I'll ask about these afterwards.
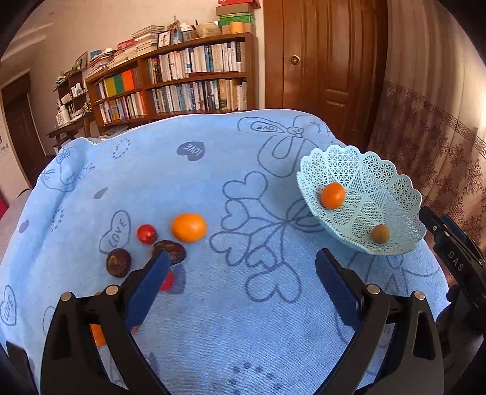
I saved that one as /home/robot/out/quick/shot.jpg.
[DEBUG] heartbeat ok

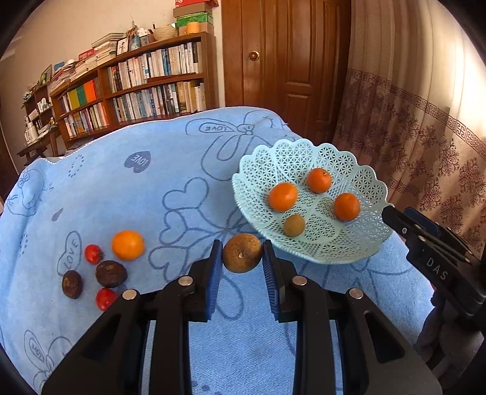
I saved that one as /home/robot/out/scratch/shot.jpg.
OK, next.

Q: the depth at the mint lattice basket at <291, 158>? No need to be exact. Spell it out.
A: twenty-nine centimetres
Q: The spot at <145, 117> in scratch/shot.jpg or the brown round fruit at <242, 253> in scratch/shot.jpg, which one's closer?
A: the brown round fruit at <242, 253> in scratch/shot.jpg
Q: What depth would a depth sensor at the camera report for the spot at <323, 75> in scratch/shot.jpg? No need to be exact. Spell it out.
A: ninety-seven centimetres
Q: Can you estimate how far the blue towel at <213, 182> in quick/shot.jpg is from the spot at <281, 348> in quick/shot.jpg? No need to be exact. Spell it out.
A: twenty-six centimetres
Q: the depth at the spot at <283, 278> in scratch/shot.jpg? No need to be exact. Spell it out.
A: eight centimetres
